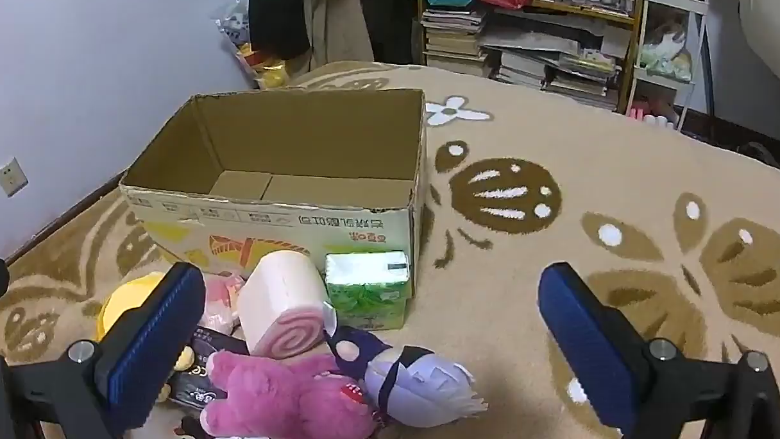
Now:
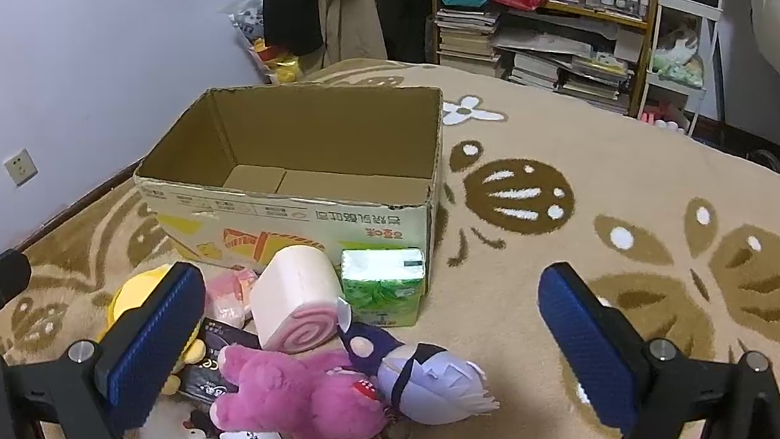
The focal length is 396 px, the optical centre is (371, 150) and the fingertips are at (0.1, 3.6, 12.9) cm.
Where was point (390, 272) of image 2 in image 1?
[375, 276]
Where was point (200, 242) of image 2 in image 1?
[187, 249]
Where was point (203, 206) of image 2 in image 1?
[189, 214]
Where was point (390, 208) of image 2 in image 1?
[373, 212]
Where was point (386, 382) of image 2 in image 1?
[372, 386]
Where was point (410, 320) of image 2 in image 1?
[398, 323]
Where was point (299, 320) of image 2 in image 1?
[286, 325]
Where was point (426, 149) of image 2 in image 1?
[409, 151]
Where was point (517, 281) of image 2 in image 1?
[506, 282]
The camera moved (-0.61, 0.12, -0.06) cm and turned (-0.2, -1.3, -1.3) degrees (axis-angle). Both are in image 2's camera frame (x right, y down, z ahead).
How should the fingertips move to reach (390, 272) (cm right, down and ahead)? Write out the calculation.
In image 1: (375, 276)
Lens distortion: small
Corrected for the turn = (375, 276) rotated by (0.2, 1.3, 1.3) degrees = (381, 275)
Parallax in x = 381 - 390 = -9 px, too small to triangulate
Depth by eye ~ 24.7 cm
Right of the camera ~ 1.2 cm
Down from the camera ~ 7.9 cm
From the fingertips = (right, down, depth) - fingertips = (1.2, 7.9, 24.7) - (0.1, 3.6, 12.9) = (1.1, 4.3, 11.8) cm
Between the fingers? no
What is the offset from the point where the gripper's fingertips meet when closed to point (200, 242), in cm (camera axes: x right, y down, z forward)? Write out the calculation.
In image 1: (187, 249)
Lens distortion: too large to triangulate
Depth by eye ~ 32.5 cm
Right of the camera ~ -15.4 cm
Down from the camera ~ 8.3 cm
From the fingertips = (right, down, depth) - fingertips = (-15.4, 8.3, 32.5) - (0.1, 3.6, 12.9) = (-15.5, 4.7, 19.6) cm
Between the fingers? no
